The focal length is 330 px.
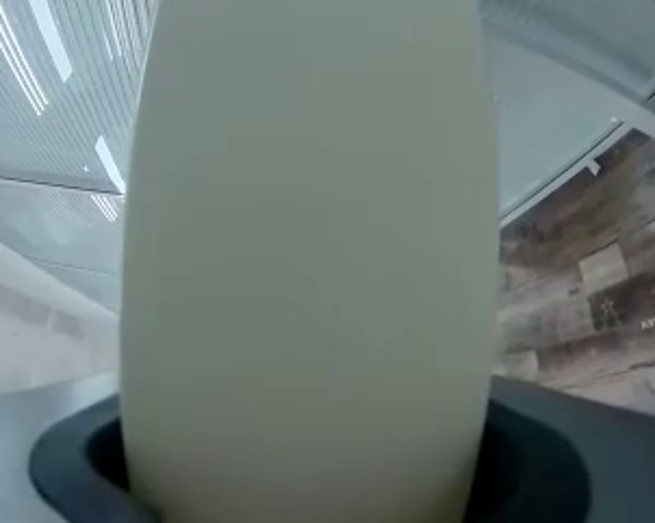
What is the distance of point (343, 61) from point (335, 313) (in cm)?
5.2

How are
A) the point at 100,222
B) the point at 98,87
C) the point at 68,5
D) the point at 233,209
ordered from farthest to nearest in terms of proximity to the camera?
the point at 100,222, the point at 98,87, the point at 68,5, the point at 233,209

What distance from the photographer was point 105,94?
1.728 feet

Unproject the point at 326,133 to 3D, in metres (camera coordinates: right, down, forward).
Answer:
(0.000, -0.025, 0.062)

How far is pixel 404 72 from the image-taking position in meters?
0.062

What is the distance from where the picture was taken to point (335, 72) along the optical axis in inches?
2.38

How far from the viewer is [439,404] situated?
73 mm

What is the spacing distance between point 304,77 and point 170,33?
3.2 cm

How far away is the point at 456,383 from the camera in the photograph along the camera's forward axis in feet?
0.237

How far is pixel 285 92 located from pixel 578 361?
99.1 cm

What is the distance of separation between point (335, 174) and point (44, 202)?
142.9cm

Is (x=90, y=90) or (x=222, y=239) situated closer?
(x=222, y=239)

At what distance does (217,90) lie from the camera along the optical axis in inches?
2.28

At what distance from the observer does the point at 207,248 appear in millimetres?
62

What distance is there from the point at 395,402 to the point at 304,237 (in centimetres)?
4.1

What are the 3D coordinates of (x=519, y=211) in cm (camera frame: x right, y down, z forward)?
(60.0, -13.5, 94.8)

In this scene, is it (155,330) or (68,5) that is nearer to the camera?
(155,330)

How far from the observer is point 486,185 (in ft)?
0.223

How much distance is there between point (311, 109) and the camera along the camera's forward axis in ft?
0.200

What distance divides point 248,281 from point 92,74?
27.60 inches

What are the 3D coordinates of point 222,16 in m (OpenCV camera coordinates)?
(-0.023, -0.053, 0.056)

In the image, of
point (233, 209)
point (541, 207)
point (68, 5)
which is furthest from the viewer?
point (541, 207)
